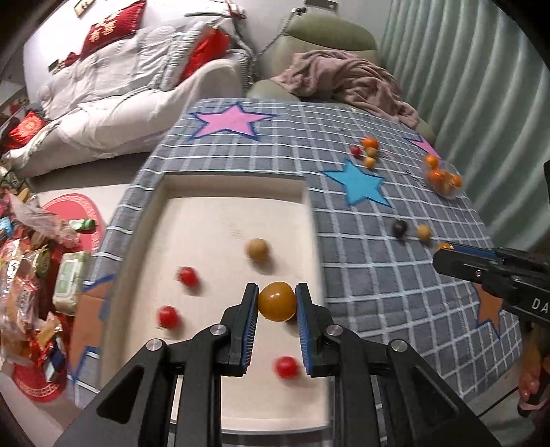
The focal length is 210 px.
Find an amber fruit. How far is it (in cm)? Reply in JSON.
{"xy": [277, 301], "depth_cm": 10.8}
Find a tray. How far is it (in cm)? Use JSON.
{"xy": [144, 241], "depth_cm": 22.5}
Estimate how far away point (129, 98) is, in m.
0.808
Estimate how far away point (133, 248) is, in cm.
20.2
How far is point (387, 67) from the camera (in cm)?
107.9
